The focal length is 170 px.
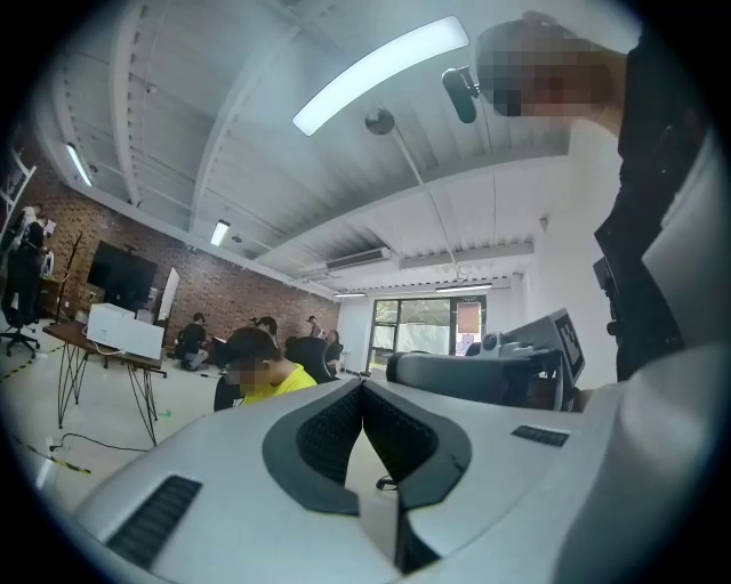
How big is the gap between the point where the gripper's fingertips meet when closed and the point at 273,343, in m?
0.704

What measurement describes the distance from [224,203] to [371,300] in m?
4.799

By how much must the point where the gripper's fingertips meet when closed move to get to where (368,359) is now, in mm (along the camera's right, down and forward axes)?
(71, 2210, 5342)

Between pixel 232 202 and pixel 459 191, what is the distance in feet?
10.770

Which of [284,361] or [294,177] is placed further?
[294,177]

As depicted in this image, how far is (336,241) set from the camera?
320.8 centimetres

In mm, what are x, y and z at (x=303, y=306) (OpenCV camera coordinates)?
(-1956, 478, 5224)

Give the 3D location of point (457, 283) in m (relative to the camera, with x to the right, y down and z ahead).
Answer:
(2.469, -0.205, 4.364)

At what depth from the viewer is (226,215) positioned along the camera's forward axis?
8.201 feet

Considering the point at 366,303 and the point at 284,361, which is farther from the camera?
the point at 366,303

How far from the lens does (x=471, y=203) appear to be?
183.9cm

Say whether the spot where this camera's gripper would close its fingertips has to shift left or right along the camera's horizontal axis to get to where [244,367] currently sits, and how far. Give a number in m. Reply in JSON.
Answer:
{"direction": "left", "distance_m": 0.465}

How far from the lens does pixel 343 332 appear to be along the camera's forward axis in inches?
228.60

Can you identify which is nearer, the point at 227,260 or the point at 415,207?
the point at 415,207

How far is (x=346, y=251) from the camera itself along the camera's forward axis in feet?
11.671

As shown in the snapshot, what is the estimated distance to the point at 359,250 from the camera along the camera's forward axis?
344.1 centimetres

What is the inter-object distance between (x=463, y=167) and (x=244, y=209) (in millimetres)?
3117

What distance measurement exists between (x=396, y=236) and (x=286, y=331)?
13.008 feet

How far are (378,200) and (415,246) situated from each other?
145.2cm

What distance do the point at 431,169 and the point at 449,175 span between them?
0.762ft

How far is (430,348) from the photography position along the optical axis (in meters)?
4.672

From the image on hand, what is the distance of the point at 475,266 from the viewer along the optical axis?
341.9 cm

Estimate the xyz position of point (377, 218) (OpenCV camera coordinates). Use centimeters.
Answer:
(17.1, -107.7, 244.8)

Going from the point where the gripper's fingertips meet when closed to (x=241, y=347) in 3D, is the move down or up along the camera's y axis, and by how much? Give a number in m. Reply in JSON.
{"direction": "down", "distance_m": 0.160}

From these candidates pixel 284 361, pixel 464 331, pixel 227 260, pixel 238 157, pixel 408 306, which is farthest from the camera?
pixel 408 306

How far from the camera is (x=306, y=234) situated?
8.782ft

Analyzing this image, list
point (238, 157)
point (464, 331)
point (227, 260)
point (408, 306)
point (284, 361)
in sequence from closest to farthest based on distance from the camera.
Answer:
point (284, 361) < point (238, 157) < point (227, 260) < point (464, 331) < point (408, 306)
